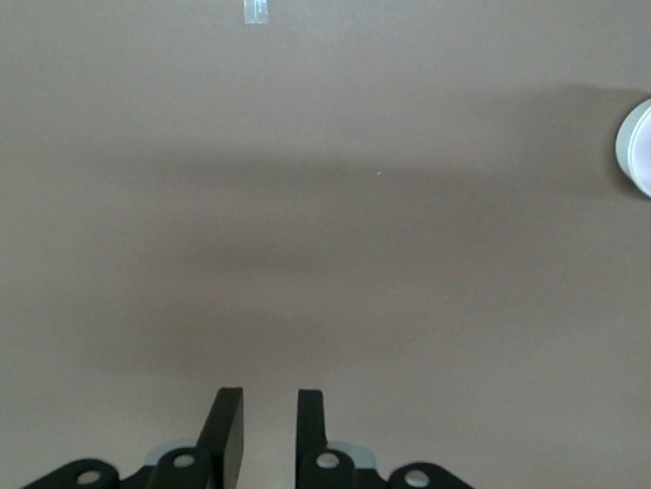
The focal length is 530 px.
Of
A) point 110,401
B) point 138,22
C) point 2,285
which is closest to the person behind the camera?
point 138,22

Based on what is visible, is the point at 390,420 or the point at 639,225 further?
the point at 390,420

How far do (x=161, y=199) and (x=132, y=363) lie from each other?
0.222 meters

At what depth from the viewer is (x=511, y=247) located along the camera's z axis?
630mm

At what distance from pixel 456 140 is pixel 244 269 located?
283 mm

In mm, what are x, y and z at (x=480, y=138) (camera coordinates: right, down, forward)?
(170, -117, 582)

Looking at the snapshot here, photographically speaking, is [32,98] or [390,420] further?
[390,420]

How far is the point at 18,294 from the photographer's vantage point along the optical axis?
0.627 meters

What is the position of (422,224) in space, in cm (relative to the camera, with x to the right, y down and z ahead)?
(11.2, -2.4, 61.5)

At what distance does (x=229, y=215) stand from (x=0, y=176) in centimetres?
26.2

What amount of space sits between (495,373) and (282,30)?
490mm

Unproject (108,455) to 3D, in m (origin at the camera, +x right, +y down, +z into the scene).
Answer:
(-0.297, 0.288, 0.718)

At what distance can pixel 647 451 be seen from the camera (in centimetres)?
73.9

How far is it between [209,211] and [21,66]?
250 mm

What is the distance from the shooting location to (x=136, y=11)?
20.42 inches

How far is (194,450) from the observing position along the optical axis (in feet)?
0.395

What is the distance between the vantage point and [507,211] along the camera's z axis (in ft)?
2.014

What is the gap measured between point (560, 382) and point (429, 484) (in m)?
0.664

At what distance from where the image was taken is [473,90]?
0.563 metres

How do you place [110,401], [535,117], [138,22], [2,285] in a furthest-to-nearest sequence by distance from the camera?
[110,401]
[2,285]
[535,117]
[138,22]

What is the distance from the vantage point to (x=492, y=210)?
61.3cm

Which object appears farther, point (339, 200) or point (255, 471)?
point (255, 471)

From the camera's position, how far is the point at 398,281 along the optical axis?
2.095ft
